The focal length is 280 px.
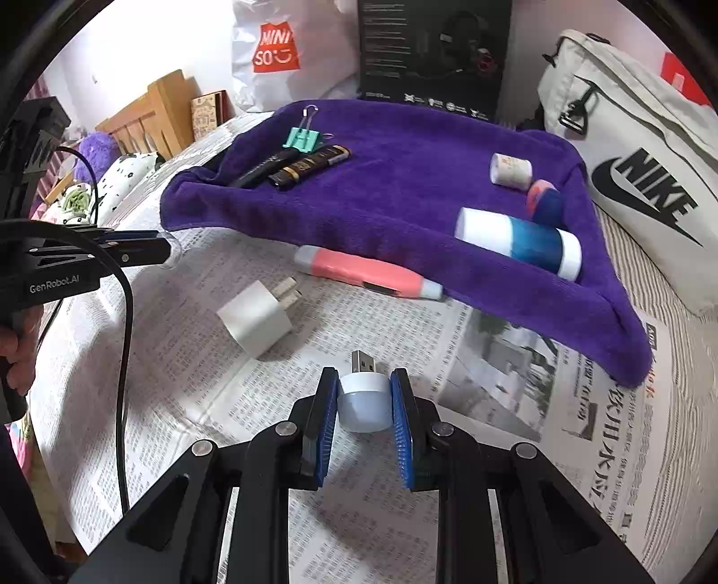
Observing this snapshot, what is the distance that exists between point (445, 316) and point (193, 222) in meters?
0.219

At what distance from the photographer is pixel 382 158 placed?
0.773ft

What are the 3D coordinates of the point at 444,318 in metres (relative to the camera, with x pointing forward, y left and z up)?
(0.150, -0.044, -0.007)

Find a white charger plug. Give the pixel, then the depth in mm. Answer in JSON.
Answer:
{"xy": [256, 321], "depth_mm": 127}

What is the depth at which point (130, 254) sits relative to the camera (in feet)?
0.426

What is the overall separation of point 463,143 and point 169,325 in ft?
1.025

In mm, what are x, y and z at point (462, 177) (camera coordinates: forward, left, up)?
(217, -87, 114)

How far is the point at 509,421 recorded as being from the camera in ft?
0.379

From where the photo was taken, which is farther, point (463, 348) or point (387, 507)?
point (463, 348)

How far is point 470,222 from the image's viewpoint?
136 millimetres

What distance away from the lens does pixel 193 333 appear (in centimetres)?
14.8

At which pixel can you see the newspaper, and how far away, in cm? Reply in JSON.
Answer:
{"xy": [494, 360], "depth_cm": 13.5}

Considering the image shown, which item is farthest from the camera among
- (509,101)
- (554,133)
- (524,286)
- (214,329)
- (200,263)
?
(509,101)

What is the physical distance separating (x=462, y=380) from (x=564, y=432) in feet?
0.223

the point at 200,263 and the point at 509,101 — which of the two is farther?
the point at 509,101

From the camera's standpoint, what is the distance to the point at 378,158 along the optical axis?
0.236m

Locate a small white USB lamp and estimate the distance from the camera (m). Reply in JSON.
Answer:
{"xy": [362, 402], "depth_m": 0.103}

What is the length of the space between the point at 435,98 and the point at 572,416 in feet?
1.332

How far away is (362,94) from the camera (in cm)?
34.7

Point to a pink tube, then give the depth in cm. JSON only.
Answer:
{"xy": [359, 274], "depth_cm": 15.4}

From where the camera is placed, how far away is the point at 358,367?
12.6cm
